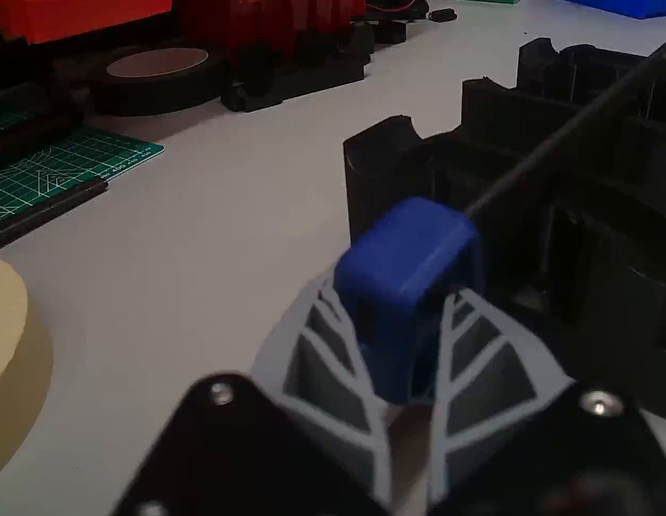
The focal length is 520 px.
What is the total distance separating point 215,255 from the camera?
23.5 cm

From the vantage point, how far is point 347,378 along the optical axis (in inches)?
3.63

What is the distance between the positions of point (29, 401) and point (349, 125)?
0.781 feet

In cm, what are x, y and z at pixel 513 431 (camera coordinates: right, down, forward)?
(2.6, 2.6, 7.6)

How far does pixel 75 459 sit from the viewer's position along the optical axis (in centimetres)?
15.9

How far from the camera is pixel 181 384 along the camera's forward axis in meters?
0.180

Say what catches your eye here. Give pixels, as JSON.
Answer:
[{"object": "long black clamp bar", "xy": [561, 141]}]

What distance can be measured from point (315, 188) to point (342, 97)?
0.445 feet

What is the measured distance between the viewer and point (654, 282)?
124 mm

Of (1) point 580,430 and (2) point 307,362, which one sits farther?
(2) point 307,362

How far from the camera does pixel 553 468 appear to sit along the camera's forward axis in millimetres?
67

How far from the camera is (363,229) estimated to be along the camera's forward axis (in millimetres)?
188

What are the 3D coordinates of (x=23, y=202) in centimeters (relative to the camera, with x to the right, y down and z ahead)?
(-16.9, -2.6, 28.2)

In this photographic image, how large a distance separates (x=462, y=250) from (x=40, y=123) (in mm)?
321

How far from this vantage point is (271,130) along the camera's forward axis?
338mm

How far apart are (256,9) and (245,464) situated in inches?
16.22

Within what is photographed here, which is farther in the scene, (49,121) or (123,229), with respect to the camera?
(49,121)

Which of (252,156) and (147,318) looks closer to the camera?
(147,318)
